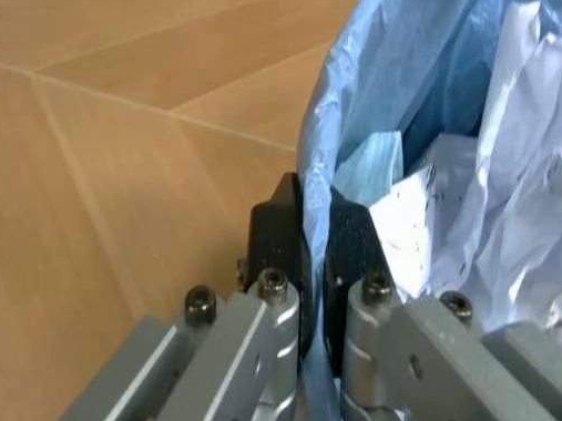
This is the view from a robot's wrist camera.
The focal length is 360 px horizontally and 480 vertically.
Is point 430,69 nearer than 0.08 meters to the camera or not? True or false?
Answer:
false
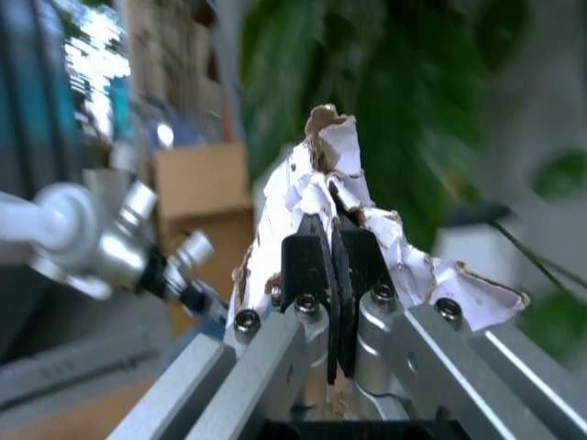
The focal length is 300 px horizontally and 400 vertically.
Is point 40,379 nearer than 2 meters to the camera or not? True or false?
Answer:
true
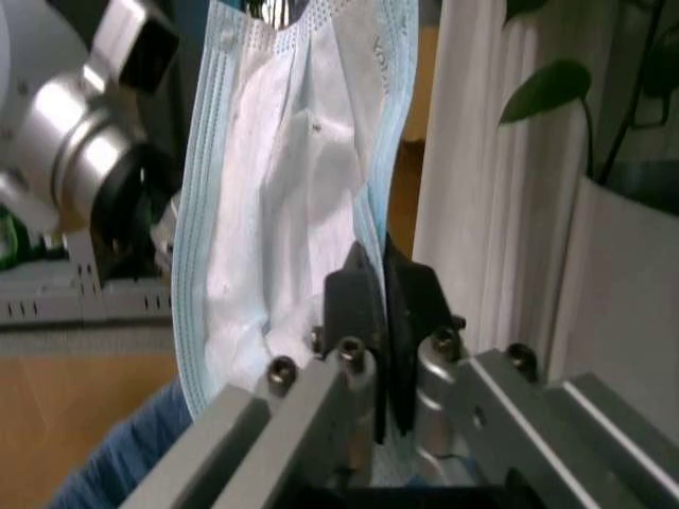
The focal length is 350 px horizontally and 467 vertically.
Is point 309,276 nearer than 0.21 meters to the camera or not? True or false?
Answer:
true
